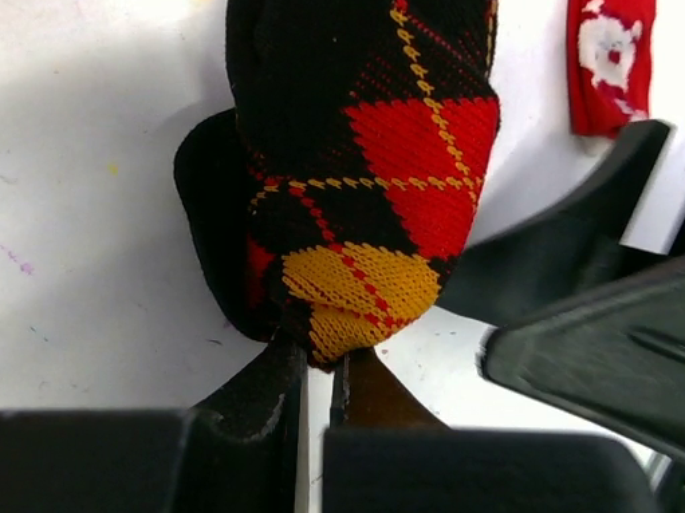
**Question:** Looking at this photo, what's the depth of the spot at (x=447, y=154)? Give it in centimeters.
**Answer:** Looks like 10.7 centimeters.

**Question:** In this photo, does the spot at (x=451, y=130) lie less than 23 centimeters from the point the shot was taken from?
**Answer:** yes

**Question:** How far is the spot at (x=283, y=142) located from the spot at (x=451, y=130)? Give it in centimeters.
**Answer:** About 3.5 centimeters apart.

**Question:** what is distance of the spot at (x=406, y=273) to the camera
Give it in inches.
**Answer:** Roughly 4.3 inches from the viewpoint.

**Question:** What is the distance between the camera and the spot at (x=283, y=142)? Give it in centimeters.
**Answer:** The camera is 11.1 centimeters from the spot at (x=283, y=142).

